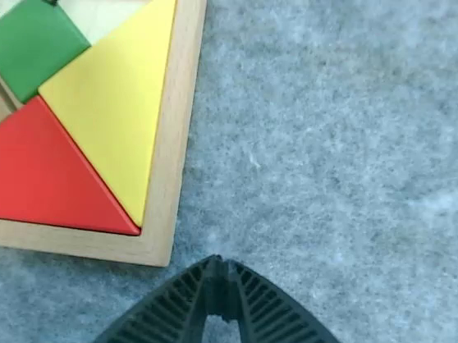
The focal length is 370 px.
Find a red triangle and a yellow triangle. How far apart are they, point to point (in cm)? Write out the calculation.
Red triangle: pixel (34, 176), depth ~ 13.7 cm
Yellow triangle: pixel (104, 96), depth ~ 13.9 cm
Difference across the image ~ 3.9 cm
Depth difference = 13.9 - 13.7 = 0.2 cm
Total distance = sqrt(difference across the image**2 + depth difference**2) = sqrt(3.9**2 + 0.2**2) = 3.9 cm
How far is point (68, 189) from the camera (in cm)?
13.6
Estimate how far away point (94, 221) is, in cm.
13.3
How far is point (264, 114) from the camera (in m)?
0.143
